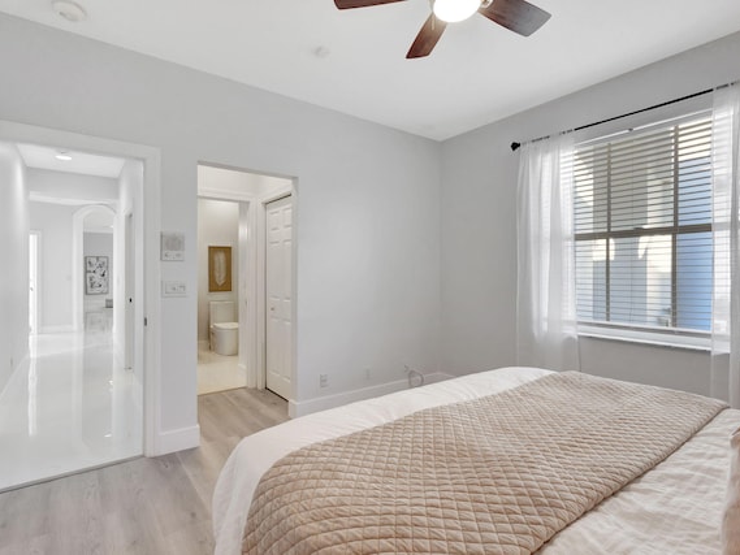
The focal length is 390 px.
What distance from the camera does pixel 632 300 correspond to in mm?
2929

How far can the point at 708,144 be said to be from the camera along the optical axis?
2576 millimetres

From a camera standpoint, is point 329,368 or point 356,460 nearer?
point 356,460

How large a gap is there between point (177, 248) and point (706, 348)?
3.52 meters

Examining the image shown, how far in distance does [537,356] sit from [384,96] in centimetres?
250

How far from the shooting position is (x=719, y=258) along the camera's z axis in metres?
2.42

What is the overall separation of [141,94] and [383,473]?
274 centimetres

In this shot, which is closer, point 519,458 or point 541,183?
point 519,458

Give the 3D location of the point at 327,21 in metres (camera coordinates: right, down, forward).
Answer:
(-0.25, -1.49, 2.24)

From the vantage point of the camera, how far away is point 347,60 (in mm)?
2652

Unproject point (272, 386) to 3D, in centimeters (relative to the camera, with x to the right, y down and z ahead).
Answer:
(-102, 114, 398)

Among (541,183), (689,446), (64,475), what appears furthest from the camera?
(541,183)

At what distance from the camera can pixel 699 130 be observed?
2612 mm

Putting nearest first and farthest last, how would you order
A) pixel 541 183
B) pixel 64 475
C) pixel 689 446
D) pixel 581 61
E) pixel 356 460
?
pixel 356 460, pixel 689 446, pixel 64 475, pixel 581 61, pixel 541 183

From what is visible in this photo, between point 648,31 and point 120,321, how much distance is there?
252 inches

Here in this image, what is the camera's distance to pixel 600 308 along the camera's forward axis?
3.10m

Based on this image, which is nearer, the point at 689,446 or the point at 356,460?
the point at 356,460

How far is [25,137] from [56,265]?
7.06 meters

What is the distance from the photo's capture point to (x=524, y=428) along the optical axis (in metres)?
1.37

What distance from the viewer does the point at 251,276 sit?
13.5ft

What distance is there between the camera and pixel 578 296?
3206mm

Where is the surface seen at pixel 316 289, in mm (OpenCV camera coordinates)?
(-475, 103, 3376)

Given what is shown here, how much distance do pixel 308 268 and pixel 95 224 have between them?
856 centimetres
